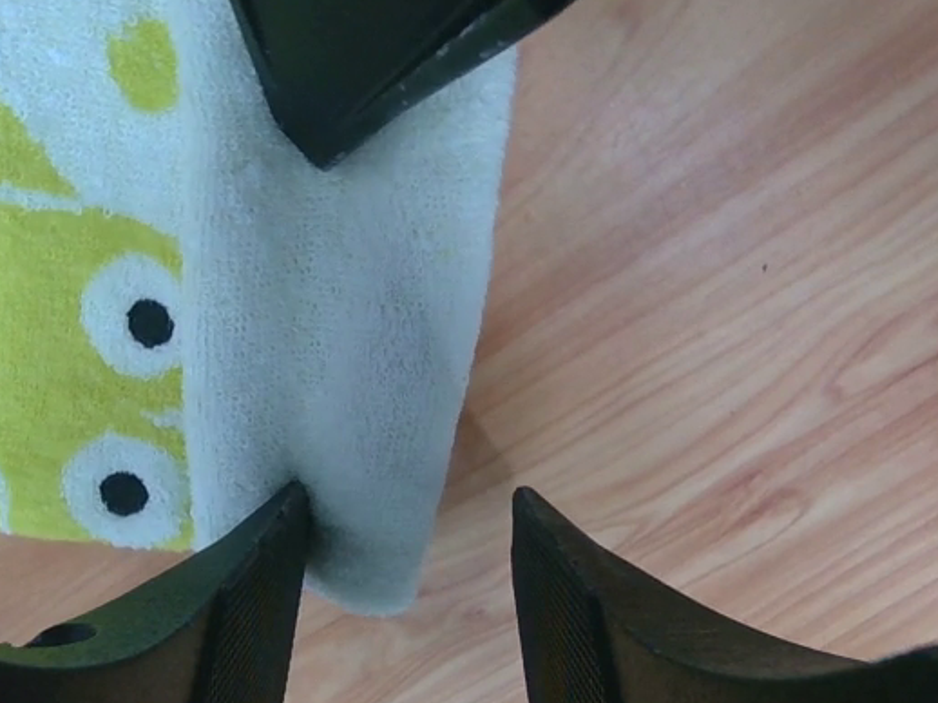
Operator: Fingertips: closer than 5 cm to the towel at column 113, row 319? Yes or no?
Robot: No.
